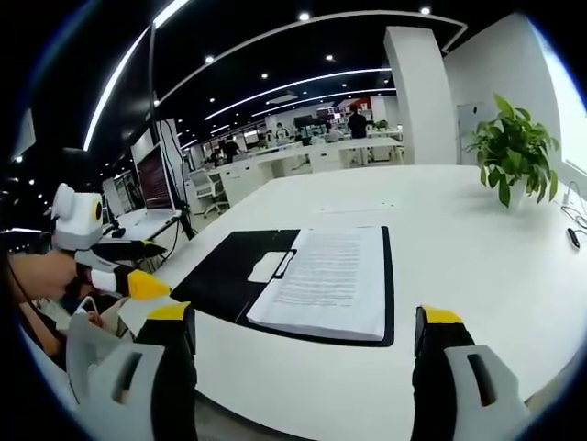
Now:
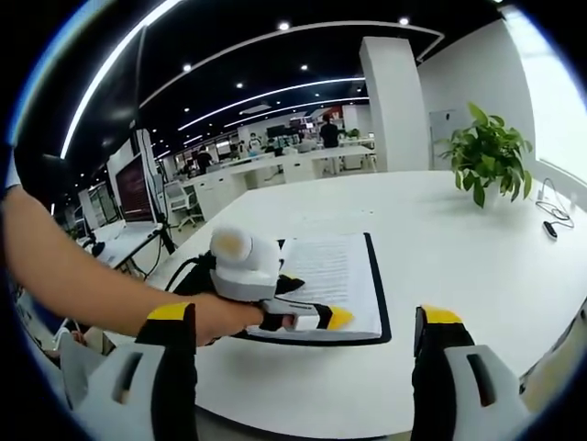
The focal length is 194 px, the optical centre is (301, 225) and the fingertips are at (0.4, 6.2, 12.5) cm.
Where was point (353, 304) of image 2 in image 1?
[359, 301]
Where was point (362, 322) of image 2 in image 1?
[364, 322]
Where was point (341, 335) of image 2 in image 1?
[341, 334]
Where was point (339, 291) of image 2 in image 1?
[347, 286]
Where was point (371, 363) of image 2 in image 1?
[371, 363]
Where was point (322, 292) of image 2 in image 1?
[330, 286]
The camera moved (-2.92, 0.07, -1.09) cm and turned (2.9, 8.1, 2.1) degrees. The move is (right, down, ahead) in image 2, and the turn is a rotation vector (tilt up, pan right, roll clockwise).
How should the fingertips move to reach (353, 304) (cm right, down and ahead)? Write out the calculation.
Match in image 1: (359, 301)
Lens distortion: small
With the camera's turn undone = (359, 301) rotated by (-2.9, -8.1, -2.1) degrees = (334, 308)
Shift in x = 334 - 353 = -19 px
Pixels from centre = 334 - 301 = 33 px
Depth = (focal length × move right - pixels from centre × move ahead) / shift = (194 × (-2.92) - 33 × (-1.09)) / (-19) = (-566.48 - (-35.97)) / (-19) = -530.51 / (-19) = 27.9 cm
Right of the camera ≈ 8.2 cm
Down from the camera ≈ 12.3 cm
From the fingertips = (right, down, depth) - fingertips = (8.2, 12.3, 27.9) - (0.4, 6.2, 12.5) = (7.8, 6.1, 15.4) cm
Would the fingertips close on that exact spot? no
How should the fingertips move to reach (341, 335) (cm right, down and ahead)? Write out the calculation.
Match in image 1: (341, 334)
Lens distortion: significant, but it mostly cancels in the depth
With the camera's turn undone = (341, 334) rotated by (-2.9, -8.1, -2.1) degrees = (318, 344)
Shift in x = 318 - 341 = -23 px
Pixels from centre = 318 - 301 = 17 px
Depth = (focal length × move right - pixels from centre × move ahead) / shift = (194 × (-2.92) - 17 × (-1.09)) / (-23) = (-566.48 - (-18.53)) / (-23) = -547.95 / (-23) = 23.8 cm
Right of the camera ≈ 5.7 cm
Down from the camera ≈ 15.5 cm
From the fingertips = (right, down, depth) - fingertips = (5.7, 15.5, 23.8) - (0.4, 6.2, 12.5) = (5.3, 9.3, 11.3) cm
Would the fingertips close on that exact spot? no
